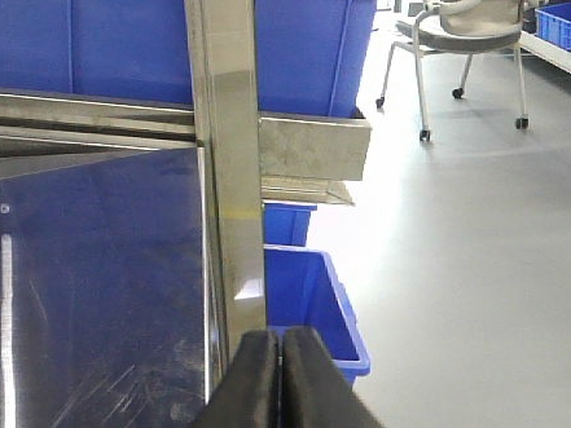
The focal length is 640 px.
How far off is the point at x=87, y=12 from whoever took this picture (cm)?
68.1
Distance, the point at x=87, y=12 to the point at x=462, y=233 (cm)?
168.3
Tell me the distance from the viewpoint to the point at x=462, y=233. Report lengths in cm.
213.8
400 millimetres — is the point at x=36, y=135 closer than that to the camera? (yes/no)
No
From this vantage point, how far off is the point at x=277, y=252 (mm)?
1280
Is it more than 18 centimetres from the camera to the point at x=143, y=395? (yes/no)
Yes
